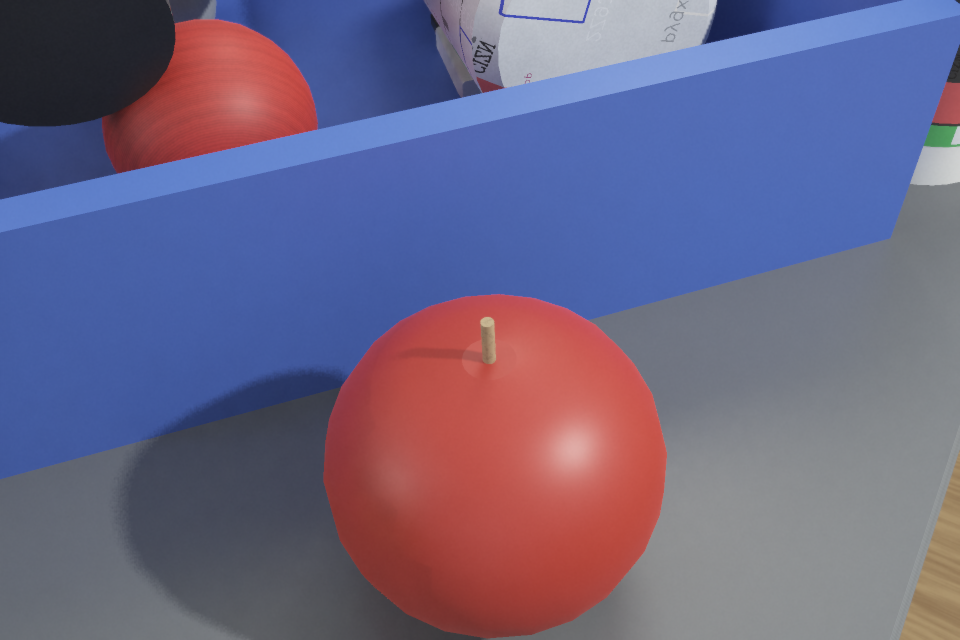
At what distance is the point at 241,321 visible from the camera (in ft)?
0.779

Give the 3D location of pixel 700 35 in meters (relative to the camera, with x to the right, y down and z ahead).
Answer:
(0.067, -0.087, 0.298)

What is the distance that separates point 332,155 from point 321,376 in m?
0.070

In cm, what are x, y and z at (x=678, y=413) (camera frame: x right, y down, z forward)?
(5.2, 2.4, 25.5)

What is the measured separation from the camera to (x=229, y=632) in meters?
0.218

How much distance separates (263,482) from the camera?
0.805ft

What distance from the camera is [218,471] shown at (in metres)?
0.248

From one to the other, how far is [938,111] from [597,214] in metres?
0.121

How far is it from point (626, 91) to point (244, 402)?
125 millimetres

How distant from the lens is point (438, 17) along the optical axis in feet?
1.042

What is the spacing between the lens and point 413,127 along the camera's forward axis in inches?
8.61

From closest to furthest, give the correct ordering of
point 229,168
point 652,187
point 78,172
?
point 229,168
point 652,187
point 78,172

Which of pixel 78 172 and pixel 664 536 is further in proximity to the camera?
pixel 78 172

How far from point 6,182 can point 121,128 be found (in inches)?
3.36

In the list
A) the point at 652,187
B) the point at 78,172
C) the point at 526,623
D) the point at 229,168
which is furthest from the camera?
the point at 78,172

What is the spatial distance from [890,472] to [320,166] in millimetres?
155

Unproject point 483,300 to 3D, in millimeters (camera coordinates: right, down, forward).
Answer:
(1, -4, 200)

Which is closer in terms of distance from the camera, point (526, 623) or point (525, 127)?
point (526, 623)

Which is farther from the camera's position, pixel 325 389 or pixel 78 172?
pixel 78 172

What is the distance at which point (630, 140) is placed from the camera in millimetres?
236

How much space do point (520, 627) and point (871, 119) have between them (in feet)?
0.533

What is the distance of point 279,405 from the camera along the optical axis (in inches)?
10.32

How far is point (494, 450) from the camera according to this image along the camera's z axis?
0.174 m
